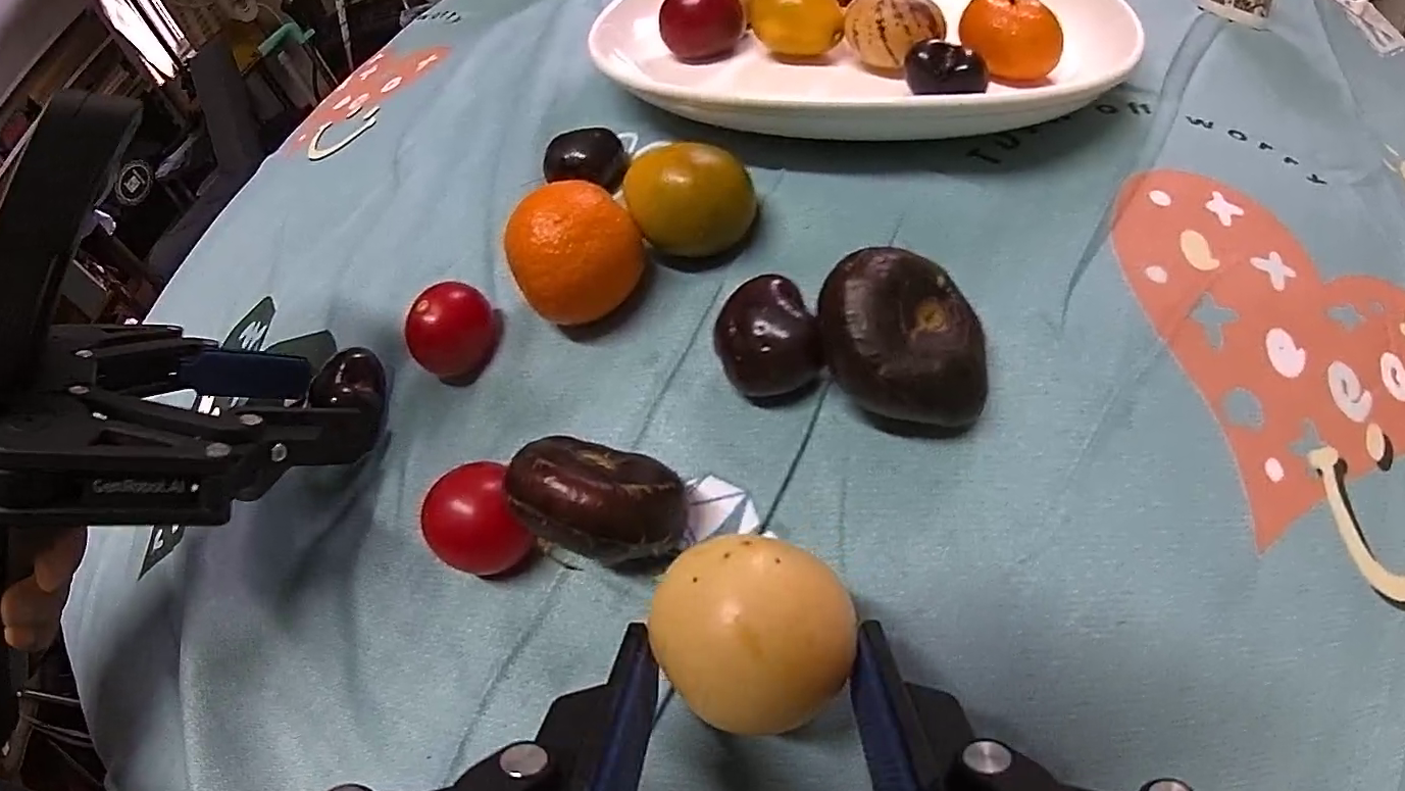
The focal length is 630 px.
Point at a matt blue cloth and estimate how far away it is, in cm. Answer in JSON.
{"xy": [1069, 563], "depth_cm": 13.6}
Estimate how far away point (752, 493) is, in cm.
15.9
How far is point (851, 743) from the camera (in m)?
0.130
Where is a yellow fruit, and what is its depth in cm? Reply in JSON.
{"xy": [752, 628], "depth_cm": 9.8}
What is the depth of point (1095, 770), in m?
0.116
